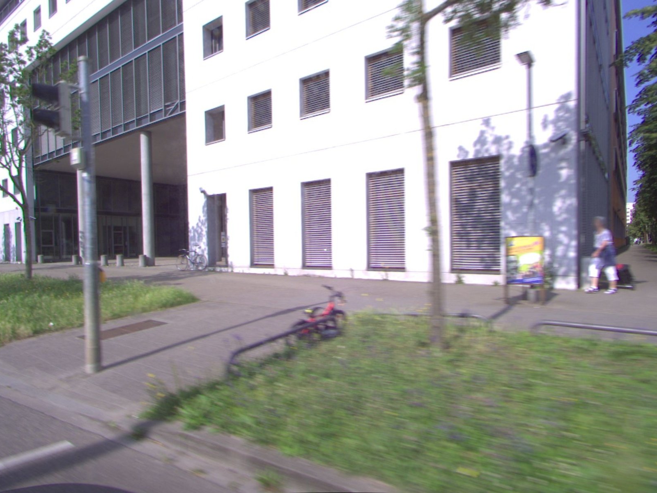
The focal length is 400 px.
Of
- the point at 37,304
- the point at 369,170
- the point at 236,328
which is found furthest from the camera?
the point at 369,170

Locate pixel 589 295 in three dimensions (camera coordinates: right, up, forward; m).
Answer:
(5.80, -1.05, 8.81)

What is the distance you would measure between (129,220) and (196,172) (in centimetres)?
2310

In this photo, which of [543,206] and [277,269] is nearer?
[543,206]

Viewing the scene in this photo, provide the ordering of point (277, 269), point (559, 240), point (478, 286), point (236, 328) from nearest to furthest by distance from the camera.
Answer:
point (236, 328) → point (559, 240) → point (478, 286) → point (277, 269)

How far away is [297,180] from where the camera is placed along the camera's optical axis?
14333 millimetres

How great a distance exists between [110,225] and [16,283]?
32000 millimetres

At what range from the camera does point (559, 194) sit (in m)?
9.33

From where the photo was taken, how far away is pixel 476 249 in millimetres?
11214

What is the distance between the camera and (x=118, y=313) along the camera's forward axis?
793cm

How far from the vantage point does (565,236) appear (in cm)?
926

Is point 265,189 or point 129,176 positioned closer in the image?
point 265,189

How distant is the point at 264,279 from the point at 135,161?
864 inches

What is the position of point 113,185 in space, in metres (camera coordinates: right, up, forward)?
(-19.11, 5.17, 36.38)

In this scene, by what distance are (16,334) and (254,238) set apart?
32.1ft

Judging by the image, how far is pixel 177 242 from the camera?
41311 millimetres

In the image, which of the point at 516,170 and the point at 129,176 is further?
the point at 129,176

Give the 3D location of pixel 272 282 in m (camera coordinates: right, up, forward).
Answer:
(-1.76, -1.10, 12.69)

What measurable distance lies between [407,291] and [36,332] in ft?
25.1

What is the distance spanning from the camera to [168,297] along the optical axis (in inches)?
348

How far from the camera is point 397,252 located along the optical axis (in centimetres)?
1215

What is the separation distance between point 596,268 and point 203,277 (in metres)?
11.9

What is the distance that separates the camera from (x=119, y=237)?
3733 cm
